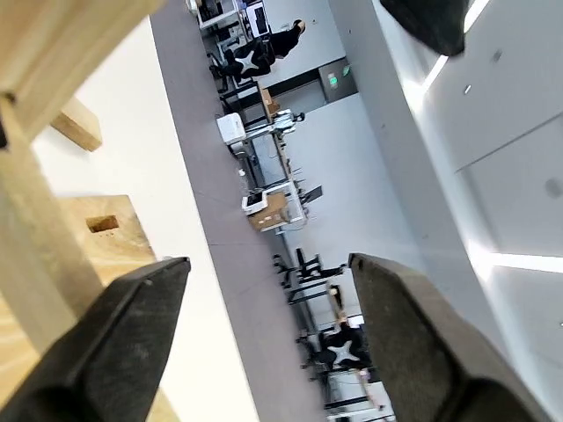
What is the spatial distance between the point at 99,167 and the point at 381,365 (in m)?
0.299

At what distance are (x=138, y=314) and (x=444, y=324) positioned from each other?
70 millimetres

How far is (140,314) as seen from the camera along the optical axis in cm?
6.5

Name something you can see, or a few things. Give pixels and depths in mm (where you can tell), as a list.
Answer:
- board (101, 224): 233 mm
- upright leg (40, 256)

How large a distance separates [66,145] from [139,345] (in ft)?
0.823

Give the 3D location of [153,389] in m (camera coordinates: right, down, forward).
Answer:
(-0.034, 0.042, 0.073)

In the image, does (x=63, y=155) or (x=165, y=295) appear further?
(x=63, y=155)

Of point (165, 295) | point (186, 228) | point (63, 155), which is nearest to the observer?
point (165, 295)

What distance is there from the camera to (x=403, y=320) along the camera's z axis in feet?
0.215

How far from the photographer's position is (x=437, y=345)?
55 millimetres

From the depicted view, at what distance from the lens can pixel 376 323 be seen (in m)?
0.081

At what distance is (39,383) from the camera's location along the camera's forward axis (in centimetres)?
4.5

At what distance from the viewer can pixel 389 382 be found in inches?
2.92

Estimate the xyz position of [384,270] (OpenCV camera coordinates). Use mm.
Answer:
(31, 10, 76)

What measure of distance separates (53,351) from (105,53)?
95 mm

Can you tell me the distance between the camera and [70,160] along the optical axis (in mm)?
236

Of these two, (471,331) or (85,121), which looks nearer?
(471,331)

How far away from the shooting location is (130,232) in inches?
10.15
